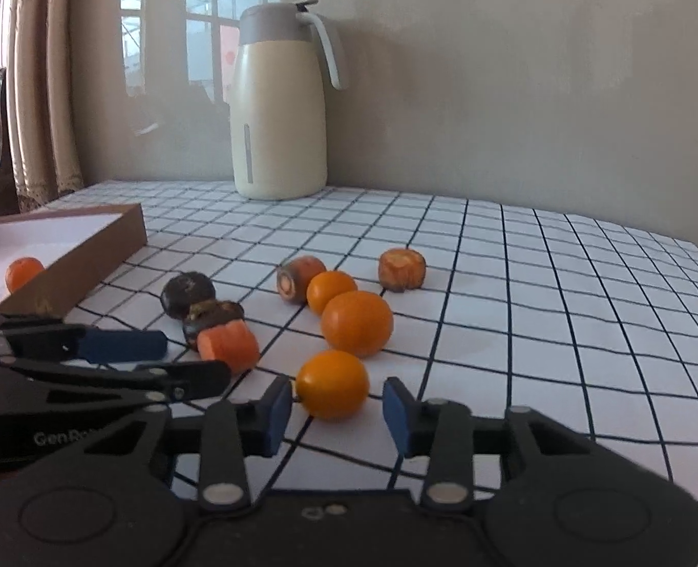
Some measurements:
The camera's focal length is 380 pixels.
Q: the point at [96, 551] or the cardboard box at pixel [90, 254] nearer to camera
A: point at [96, 551]
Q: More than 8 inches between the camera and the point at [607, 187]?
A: yes
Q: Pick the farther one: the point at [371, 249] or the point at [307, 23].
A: point at [307, 23]
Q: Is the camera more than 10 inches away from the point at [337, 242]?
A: yes
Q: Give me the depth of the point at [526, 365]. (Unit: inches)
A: 8.1
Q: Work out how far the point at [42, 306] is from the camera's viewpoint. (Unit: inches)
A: 8.7
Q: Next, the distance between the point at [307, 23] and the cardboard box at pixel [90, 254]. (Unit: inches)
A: 14.8
